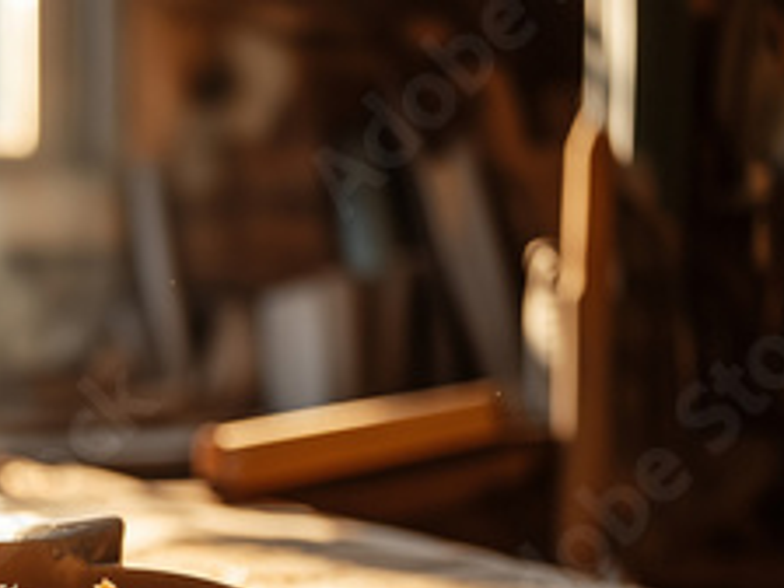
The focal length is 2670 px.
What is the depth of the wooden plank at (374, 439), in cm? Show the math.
Edge pixels: (192, 467), (516, 407)
True size ≈ 28.8 cm
Apparent size = sqrt((516 - 192)^2 + (467 - 407)^2) = 330 px
Distance = focal length * true size / apparent size = 2670 * 28.8 / 330 = 233.0 cm
